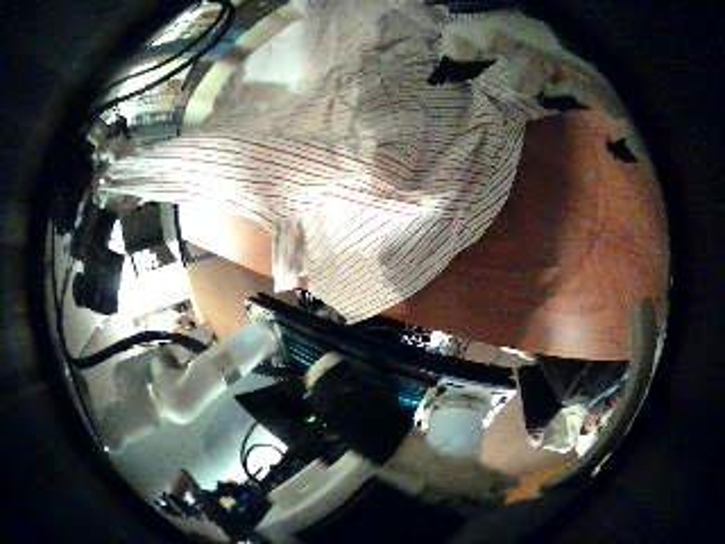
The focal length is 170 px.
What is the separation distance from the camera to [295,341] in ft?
1.178

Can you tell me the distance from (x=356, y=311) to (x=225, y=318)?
3.736 metres

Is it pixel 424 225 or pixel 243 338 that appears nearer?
pixel 424 225

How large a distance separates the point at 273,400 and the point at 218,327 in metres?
4.521

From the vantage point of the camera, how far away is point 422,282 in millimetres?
128

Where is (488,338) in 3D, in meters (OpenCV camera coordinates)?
(0.114, 0.062, 0.120)

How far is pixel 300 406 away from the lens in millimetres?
350

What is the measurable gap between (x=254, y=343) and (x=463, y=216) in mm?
435

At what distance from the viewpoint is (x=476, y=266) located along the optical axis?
0.363 ft

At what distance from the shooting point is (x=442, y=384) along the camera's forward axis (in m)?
0.209

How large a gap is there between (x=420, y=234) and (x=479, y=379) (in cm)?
24.5

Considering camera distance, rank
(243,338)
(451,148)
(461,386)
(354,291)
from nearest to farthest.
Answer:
1. (451,148)
2. (354,291)
3. (461,386)
4. (243,338)

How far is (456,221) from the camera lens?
0.323 ft

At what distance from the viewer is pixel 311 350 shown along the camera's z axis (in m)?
0.341

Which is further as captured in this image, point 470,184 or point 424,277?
point 424,277

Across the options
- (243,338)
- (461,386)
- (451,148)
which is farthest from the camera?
(243,338)

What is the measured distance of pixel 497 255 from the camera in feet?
0.331

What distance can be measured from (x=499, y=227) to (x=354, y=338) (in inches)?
10.76

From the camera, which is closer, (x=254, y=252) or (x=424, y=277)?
(x=424, y=277)

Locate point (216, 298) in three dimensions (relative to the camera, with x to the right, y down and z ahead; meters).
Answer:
(-2.688, 0.572, 2.643)

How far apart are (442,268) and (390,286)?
0.147ft

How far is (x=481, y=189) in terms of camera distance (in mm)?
87

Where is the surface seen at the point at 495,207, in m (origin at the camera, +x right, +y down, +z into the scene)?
(0.086, -0.038, 0.085)
